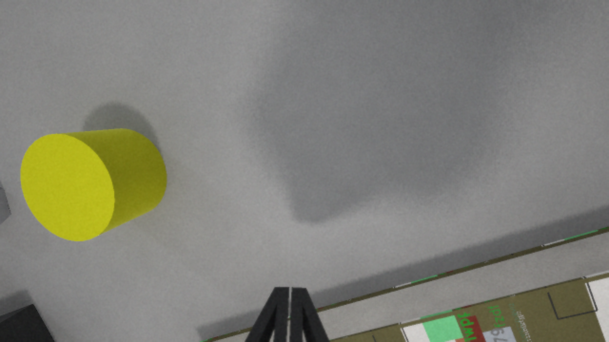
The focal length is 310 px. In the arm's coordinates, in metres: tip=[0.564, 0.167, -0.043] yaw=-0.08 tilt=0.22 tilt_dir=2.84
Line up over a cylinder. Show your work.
Cylinder: pixel (91, 180)
Where the gripper would land: (310, 245)
Offset right in the picture ≈ -0.081 m
Offset up in the picture ≈ 0.030 m
Picture right, in the arm's axes = (cos(yaw), sin(yaw)) = (cos(-0.08), sin(-0.08)) = (0.997, -0.080)
Picture up, in the arm's axes = (-sin(yaw), cos(yaw)) = (0.080, 0.997)
Move = offset right · picture right + offset up · picture up = -0.081 · (0.997, -0.080) + 0.030 · (0.080, 0.997) = (-0.078, 0.036) m
Target = tip + move = (0.564, 0.167) + (-0.078, 0.036) = (0.486, 0.203) m
Length of the move = √((-0.078)² + 0.036²) = 0.086 m
Lined up to begin with (within 0.02 m)? 0.086 ≥ 0.02, so no
